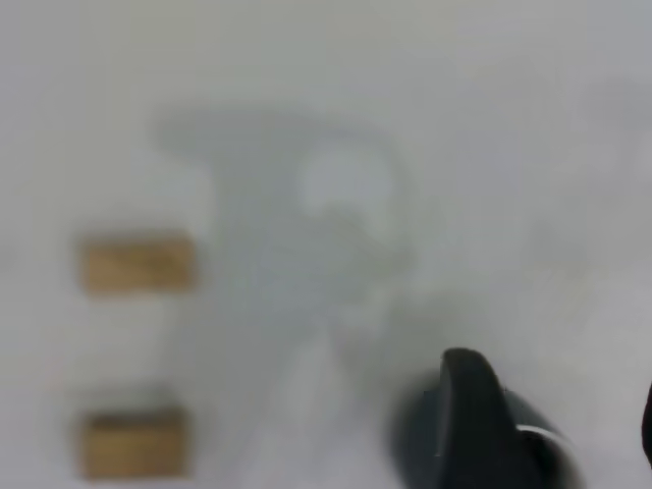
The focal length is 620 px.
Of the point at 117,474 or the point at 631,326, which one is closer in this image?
the point at 117,474

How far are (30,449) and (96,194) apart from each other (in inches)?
6.34

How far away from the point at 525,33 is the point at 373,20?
10.2 centimetres

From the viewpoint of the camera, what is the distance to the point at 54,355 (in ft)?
1.255

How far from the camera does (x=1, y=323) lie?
1.237 feet

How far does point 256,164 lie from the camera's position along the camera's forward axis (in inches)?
15.51

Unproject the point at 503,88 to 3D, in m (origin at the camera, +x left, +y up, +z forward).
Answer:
(-0.113, 0.108, 0.415)

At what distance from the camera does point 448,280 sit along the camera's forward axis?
415mm

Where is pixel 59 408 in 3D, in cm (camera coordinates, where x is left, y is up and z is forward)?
(16.7, -9.6, 38.5)

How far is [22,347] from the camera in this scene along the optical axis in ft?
1.245

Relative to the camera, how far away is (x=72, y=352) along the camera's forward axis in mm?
384

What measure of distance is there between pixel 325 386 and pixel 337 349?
0.025 meters

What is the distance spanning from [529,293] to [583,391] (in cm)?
7.8

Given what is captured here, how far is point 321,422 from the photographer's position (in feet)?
1.338

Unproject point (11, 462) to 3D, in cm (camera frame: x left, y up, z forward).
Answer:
(19.5, -12.8, 38.2)

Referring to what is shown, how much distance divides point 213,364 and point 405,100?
210 millimetres

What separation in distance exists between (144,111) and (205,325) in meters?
0.137

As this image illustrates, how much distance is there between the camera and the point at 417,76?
0.407m

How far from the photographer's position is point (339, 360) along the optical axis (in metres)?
0.407
